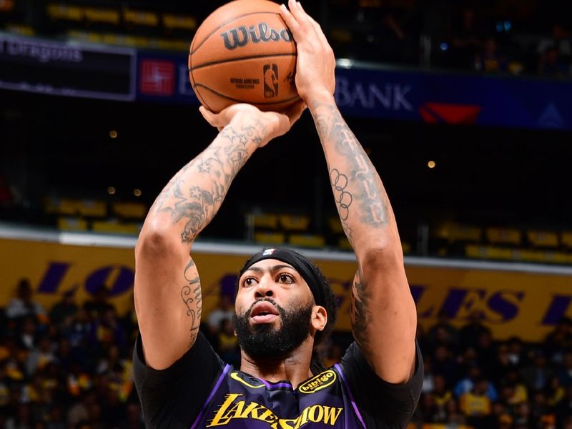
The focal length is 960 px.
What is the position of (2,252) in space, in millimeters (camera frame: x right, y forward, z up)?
(-3266, 11008, -432)

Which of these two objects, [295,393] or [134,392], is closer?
[295,393]

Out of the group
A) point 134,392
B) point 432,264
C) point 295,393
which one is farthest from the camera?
point 432,264

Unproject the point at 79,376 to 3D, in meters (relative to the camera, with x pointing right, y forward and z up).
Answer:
(-2.12, 9.77, -1.66)

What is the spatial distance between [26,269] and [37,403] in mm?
2225

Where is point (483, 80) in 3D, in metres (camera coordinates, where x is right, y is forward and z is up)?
(2.59, 12.52, 1.76)

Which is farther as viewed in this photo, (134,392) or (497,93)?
(497,93)

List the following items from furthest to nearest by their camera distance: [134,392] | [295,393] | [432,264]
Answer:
1. [432,264]
2. [134,392]
3. [295,393]

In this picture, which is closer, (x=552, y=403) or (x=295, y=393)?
(x=295, y=393)

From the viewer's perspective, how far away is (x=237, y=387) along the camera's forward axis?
2746mm

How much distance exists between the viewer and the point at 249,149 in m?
2.77

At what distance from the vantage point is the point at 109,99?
12.0m

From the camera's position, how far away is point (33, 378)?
958cm

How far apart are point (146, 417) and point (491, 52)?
11291 millimetres

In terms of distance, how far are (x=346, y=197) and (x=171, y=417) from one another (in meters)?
0.78

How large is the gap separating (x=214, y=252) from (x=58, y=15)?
3.93 meters

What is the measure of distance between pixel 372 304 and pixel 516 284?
10.0 m

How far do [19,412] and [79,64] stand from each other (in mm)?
4559

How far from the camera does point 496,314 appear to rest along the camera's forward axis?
40.0ft

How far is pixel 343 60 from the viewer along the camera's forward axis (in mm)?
12469

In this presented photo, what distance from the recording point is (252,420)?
263 centimetres

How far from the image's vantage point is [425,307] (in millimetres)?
11922

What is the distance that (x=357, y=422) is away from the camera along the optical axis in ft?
8.82
